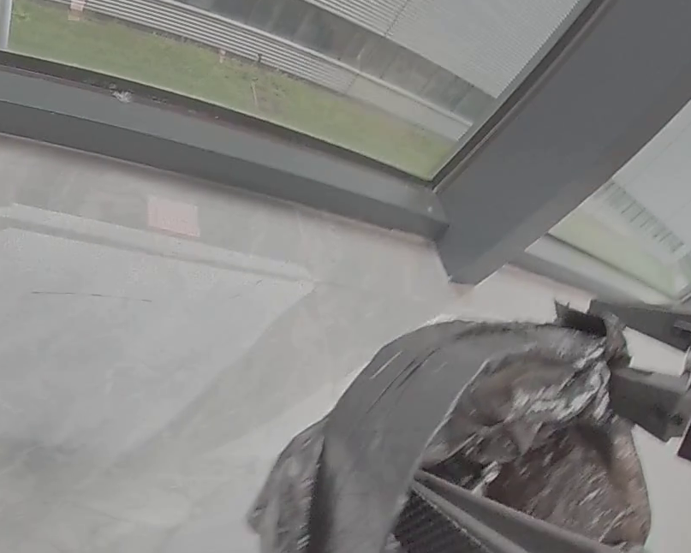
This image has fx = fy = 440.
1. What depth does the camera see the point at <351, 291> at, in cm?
58.5 centimeters
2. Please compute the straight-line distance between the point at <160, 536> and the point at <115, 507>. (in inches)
1.6 inches
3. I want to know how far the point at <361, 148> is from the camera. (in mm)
653 millimeters
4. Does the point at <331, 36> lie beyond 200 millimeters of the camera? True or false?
true
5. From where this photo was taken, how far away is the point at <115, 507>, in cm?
27.7 centimeters
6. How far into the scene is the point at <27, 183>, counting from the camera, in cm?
35.7 centimeters
